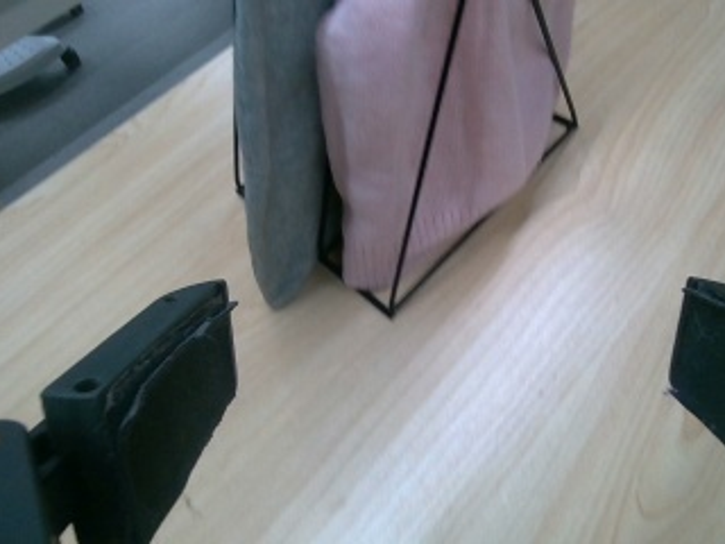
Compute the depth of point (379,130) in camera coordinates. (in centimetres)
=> It's roughly 21 centimetres from the lens.
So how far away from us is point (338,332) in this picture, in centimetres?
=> I'd estimate 29 centimetres.
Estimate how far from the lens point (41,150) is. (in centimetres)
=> 145 centimetres, roughly.
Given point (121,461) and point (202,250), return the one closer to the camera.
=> Point (121,461) is in front.
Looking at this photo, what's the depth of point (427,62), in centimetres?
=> 19 centimetres or so.
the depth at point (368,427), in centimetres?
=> Roughly 26 centimetres.
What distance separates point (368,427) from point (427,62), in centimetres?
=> Close to 18 centimetres.
